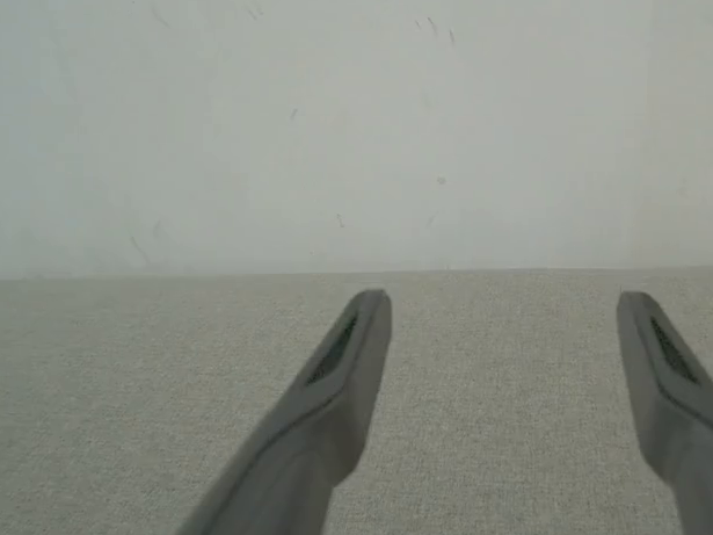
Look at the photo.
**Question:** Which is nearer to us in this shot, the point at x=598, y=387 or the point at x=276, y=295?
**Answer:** the point at x=598, y=387

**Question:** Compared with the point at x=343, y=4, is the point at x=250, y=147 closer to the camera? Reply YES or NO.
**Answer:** NO

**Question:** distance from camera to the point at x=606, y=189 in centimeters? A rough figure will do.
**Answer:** 58 centimetres

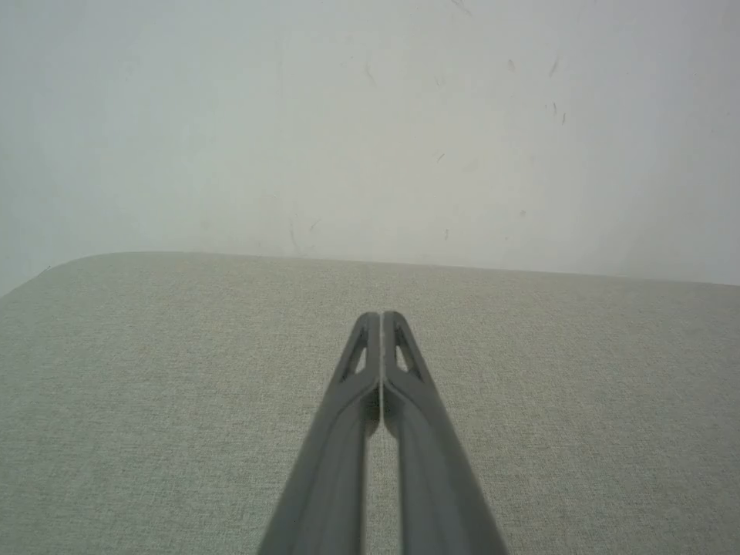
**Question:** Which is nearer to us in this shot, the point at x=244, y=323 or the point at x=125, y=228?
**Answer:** the point at x=244, y=323

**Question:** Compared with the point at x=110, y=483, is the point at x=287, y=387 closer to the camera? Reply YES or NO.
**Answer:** NO

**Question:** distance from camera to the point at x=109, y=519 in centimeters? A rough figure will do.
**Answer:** 20 centimetres

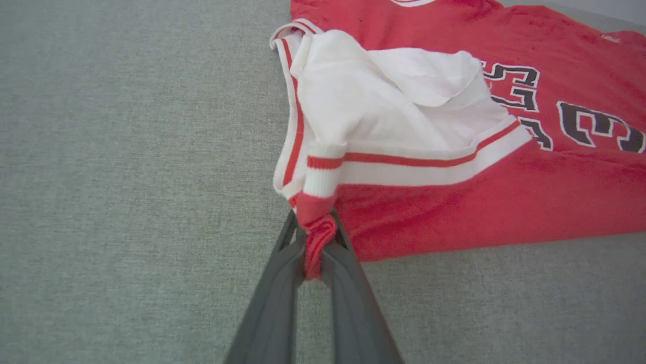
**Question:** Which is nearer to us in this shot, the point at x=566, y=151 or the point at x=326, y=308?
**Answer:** the point at x=326, y=308

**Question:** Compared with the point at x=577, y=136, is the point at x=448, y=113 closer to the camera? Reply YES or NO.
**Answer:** YES

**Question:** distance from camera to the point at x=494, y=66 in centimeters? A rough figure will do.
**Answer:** 20 centimetres

